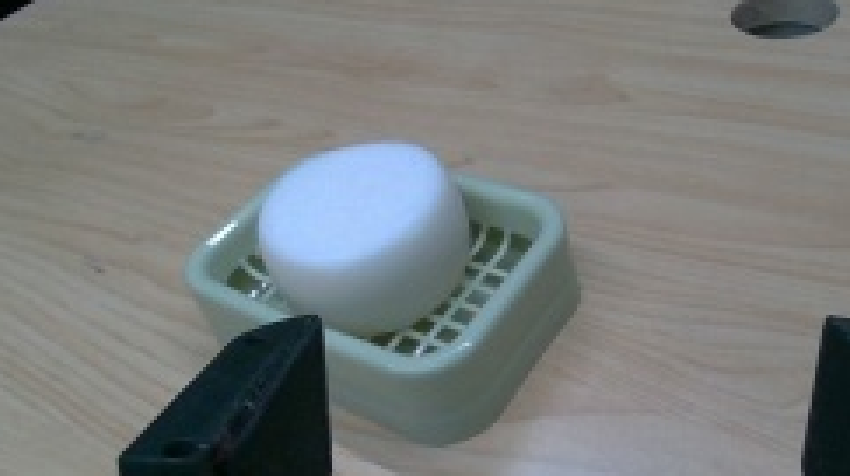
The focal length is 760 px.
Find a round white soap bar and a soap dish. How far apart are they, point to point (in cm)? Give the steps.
Round white soap bar: pixel (365, 229), depth ≈ 22.8 cm
Soap dish: pixel (428, 379), depth ≈ 21.3 cm
Offset in the image plane ≈ 4.9 cm
Depth offset = 22.8 - 21.3 = 1.5 cm
Straight-line distance = √(offset in the image plane² + depth offset²) = √(4.9² + 1.5²) = 5.1 cm
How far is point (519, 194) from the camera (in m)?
0.255
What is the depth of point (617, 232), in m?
0.284
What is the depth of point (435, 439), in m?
0.230
